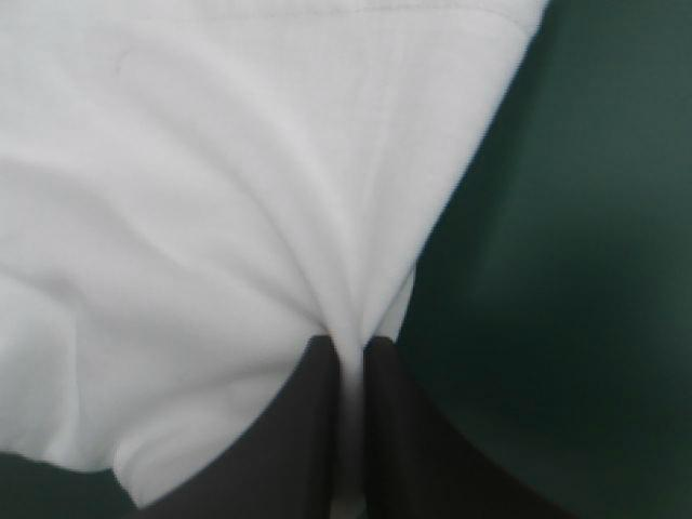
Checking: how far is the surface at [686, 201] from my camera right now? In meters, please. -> It's about 0.126 m away.
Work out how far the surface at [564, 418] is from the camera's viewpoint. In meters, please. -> It's about 0.135 m away.
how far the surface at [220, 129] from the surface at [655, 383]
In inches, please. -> Straight line: 5.0 in.
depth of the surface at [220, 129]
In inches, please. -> Depth: 5.7 in.
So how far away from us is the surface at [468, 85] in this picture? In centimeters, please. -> The depth is 12.6 cm.
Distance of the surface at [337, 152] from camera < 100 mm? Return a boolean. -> False
